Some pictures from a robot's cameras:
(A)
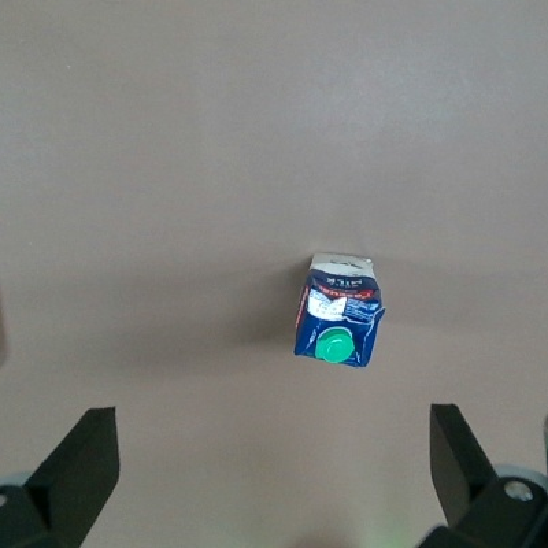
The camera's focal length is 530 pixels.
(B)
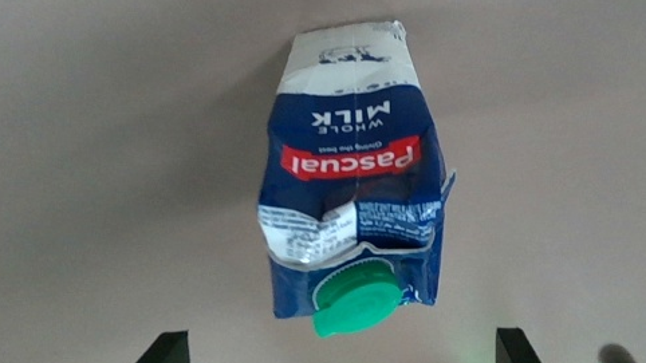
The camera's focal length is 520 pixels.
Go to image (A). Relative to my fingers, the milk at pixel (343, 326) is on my right.
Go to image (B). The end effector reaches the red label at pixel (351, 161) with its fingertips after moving 0.002m right, 0.051m up and 0.038m forward.
